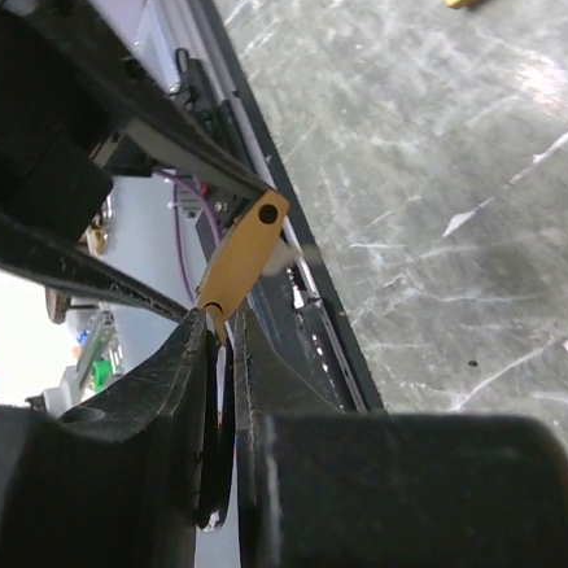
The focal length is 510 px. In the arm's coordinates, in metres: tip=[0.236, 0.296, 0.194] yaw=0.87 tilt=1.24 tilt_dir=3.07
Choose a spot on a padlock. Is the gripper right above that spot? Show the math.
Padlock: pixel (239, 263)
Going straight down, the gripper lands at: (566, 293)
Gap right in the image ~ -0.031 m
Gap up in the image ~ 0.015 m
Image right, in the arm's axes = (cos(yaw), sin(yaw)) = (cos(0.87), sin(0.87)) = (0.645, 0.764)
Image up, in the arm's axes = (-sin(yaw), cos(yaw)) = (-0.764, 0.645)
Move = gap right * image right + gap up * image up = -0.031 * (0.645, 0.764) + 0.015 * (-0.764, 0.645) = (-0.031, -0.014) m
Goal = tip + move = (0.236, 0.296) + (-0.031, -0.014) = (0.205, 0.282) m
Length of the move = sqrt((-0.031)**2 + (-0.014)**2) = 0.034 m
Lined up (within 0.02 m)? 0.034 >= 0.02, so no
